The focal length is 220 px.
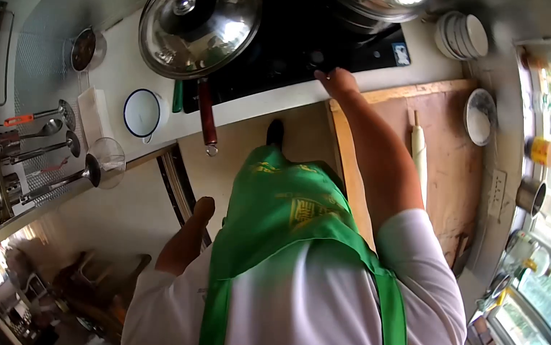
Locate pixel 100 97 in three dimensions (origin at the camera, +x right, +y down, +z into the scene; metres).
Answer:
(-0.675, -0.267, 0.619)

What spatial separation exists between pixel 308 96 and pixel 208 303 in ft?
1.935

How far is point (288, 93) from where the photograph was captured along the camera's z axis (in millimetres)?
642

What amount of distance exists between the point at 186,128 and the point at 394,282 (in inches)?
28.21

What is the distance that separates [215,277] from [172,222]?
1.626 m

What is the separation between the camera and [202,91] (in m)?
0.486

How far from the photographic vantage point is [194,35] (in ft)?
1.497

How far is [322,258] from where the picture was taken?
0.824ft

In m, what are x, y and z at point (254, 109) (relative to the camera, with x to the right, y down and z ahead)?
(-0.064, -0.194, 0.665)

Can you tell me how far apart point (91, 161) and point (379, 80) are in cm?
94.7

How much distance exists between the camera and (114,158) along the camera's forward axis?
662mm

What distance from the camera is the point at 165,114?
2.089 ft

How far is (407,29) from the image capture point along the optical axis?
54.4cm

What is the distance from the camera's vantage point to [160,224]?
1.666 m

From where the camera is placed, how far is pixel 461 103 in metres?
0.541

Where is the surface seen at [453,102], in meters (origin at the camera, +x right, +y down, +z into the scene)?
(0.602, -0.219, 0.546)
